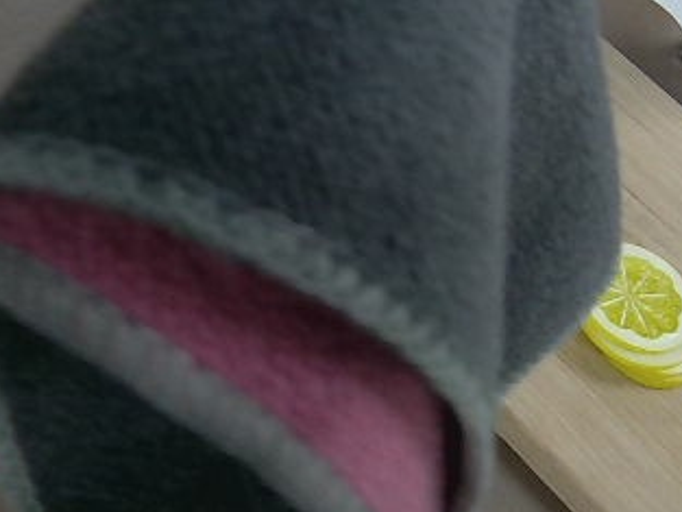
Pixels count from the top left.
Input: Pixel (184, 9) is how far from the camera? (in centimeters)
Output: 10.8 centimeters
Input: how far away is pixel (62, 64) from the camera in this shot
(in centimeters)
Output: 11.1 centimeters
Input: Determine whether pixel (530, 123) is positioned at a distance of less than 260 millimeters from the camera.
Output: yep
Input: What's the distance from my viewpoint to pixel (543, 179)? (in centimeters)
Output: 13.6 centimeters
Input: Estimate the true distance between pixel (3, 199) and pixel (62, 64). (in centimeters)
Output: 1.6 centimeters
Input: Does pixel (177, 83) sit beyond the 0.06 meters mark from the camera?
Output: yep
